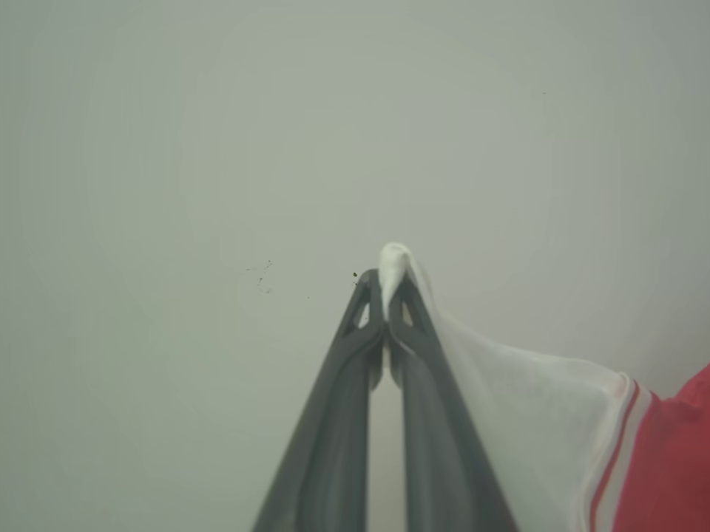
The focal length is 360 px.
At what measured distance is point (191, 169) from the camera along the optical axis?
0.381 meters

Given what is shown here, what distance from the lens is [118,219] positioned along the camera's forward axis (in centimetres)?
37.6

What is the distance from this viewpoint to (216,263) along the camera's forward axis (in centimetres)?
37.3

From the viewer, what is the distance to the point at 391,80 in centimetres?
39.3

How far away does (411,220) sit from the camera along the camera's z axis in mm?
379

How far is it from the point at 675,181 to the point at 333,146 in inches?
16.43

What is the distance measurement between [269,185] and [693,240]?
19.66 inches

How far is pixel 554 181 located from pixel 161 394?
0.465 metres

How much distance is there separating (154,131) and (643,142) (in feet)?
1.841

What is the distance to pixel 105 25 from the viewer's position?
1.374 feet

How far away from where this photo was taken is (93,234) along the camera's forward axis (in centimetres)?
37.6

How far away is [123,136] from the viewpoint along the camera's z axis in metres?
0.395

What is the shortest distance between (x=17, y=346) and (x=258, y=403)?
233mm

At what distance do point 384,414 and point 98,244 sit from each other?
0.332 metres

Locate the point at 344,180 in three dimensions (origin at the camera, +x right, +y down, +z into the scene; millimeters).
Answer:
(-11, -91, 382)

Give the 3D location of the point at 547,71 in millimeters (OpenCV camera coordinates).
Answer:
(230, -235, 398)

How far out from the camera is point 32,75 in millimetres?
415

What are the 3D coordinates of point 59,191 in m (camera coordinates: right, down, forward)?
(-0.308, -0.078, 0.398)
